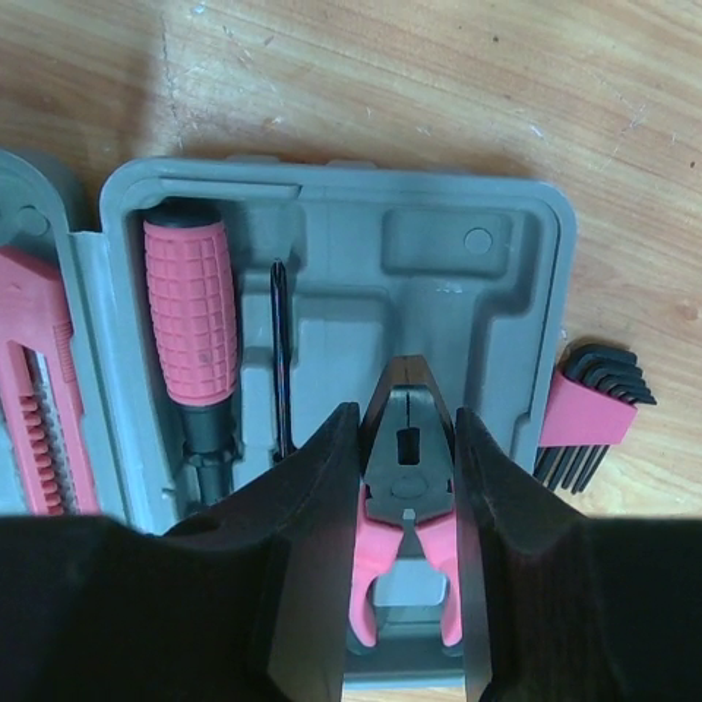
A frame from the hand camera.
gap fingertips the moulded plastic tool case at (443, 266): 49mm
